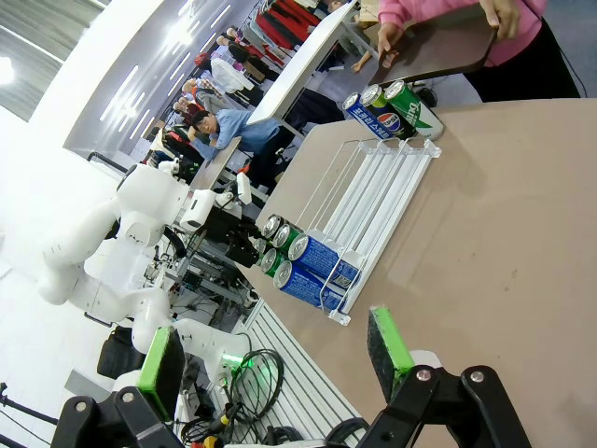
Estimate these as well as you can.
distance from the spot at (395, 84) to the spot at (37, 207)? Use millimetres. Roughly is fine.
4462 mm
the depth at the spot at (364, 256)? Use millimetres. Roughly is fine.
639 mm
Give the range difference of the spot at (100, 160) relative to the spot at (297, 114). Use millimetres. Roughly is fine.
1205 mm
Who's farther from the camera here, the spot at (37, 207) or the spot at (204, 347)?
the spot at (37, 207)
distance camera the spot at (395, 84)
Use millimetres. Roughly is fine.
604 mm
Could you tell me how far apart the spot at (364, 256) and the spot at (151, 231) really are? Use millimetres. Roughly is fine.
413 mm
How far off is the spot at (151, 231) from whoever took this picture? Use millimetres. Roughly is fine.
612 mm
